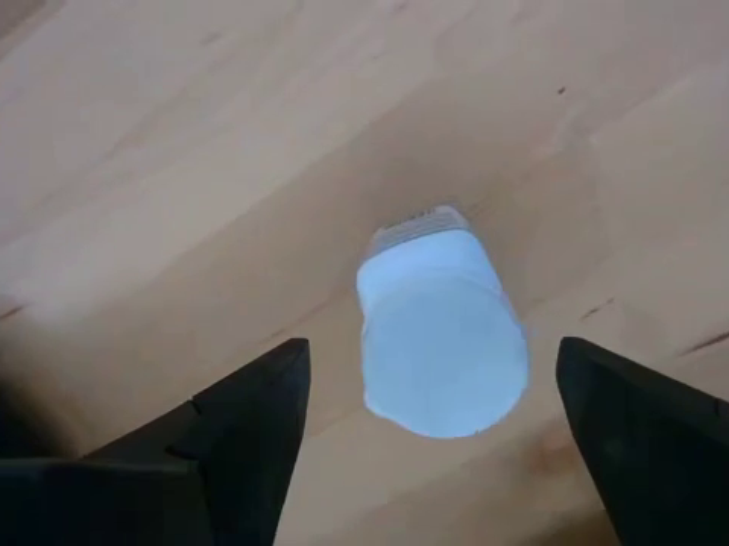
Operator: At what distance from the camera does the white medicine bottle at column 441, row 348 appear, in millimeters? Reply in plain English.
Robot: Seen from the camera, the white medicine bottle at column 441, row 348 lies at a depth of 111 millimeters.
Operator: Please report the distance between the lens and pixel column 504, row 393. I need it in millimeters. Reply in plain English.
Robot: The camera sees pixel column 504, row 393 at a depth of 112 millimeters.
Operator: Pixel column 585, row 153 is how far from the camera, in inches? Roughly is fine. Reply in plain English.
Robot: The depth of pixel column 585, row 153 is 7 inches.
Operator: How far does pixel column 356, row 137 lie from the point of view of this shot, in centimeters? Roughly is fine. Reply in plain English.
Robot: The estimated depth of pixel column 356, row 137 from the camera is 18 centimeters.
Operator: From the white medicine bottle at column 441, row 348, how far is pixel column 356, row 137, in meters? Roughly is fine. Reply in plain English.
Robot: The estimated distance from pixel column 356, row 137 to the white medicine bottle at column 441, row 348 is 0.10 meters.
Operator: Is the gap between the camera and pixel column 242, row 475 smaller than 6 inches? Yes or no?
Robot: Yes.
